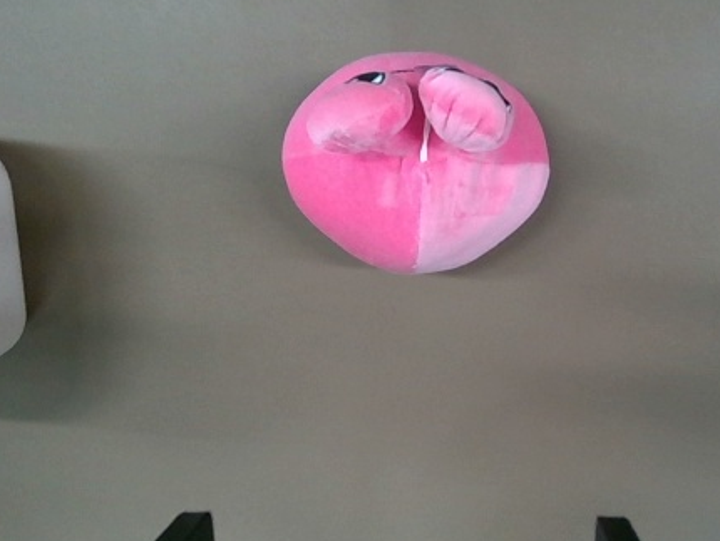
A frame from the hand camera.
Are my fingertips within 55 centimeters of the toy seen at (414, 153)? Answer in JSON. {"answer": true}
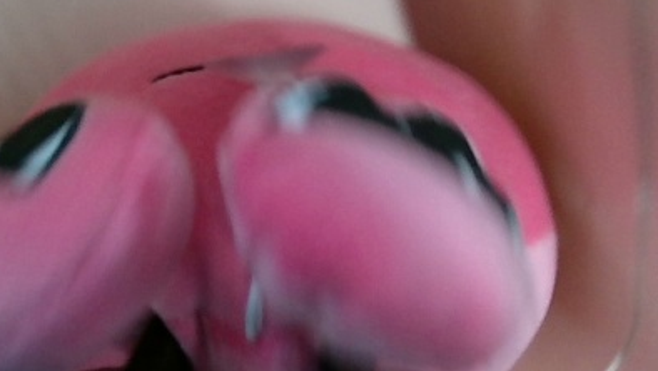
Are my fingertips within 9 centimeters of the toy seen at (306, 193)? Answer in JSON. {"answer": true}
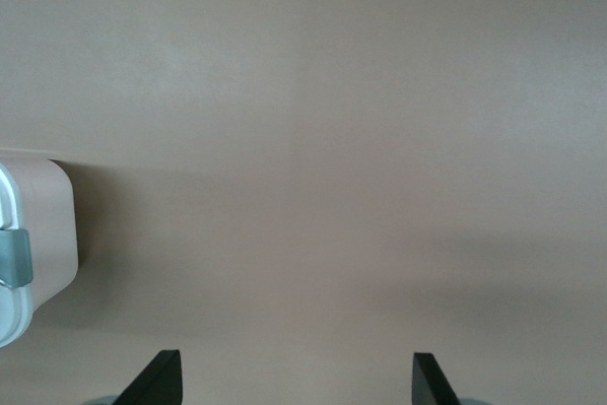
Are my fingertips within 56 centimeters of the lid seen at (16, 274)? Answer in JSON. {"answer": true}
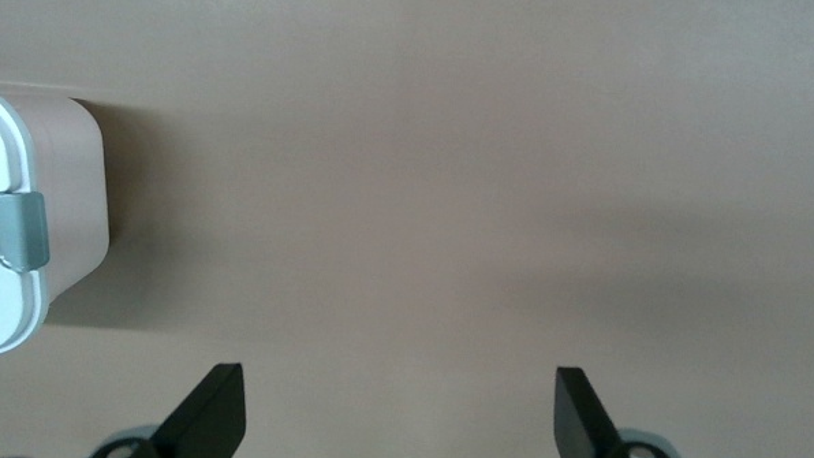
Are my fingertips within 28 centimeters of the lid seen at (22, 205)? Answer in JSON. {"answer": false}
